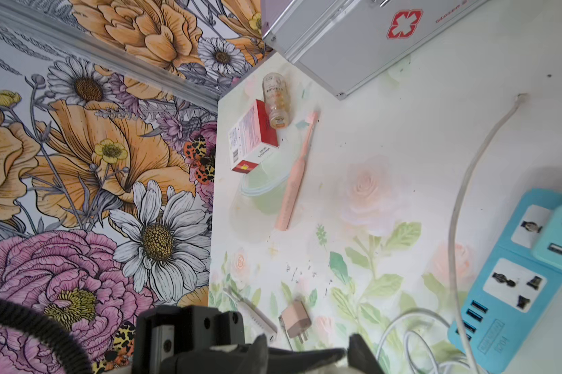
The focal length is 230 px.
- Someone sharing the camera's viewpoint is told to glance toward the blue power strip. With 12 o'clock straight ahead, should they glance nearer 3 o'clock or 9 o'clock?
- 3 o'clock
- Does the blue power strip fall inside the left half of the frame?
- no
